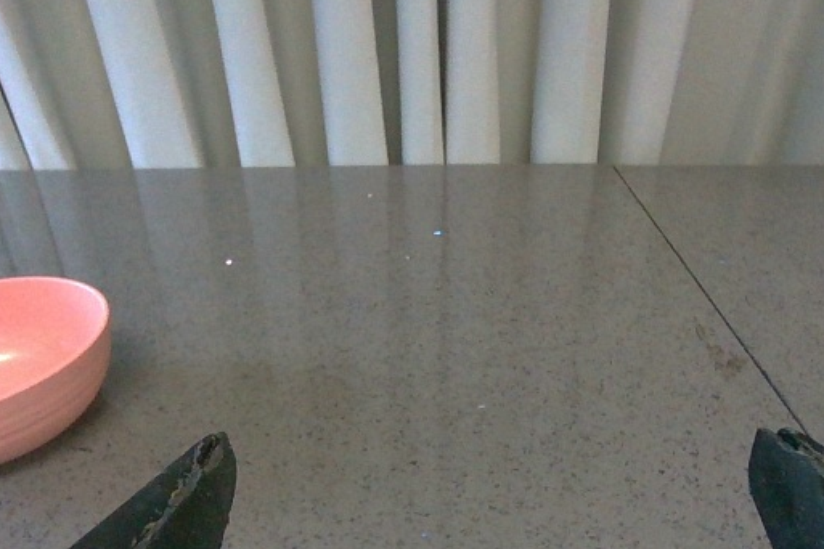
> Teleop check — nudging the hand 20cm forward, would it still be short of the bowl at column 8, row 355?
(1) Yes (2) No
(1) Yes
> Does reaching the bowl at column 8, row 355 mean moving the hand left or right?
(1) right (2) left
(2) left
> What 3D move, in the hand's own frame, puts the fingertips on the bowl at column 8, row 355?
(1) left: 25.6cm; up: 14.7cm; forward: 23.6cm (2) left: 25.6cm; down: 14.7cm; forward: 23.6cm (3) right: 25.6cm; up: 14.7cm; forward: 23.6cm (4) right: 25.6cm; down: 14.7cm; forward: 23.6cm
(2) left: 25.6cm; down: 14.7cm; forward: 23.6cm
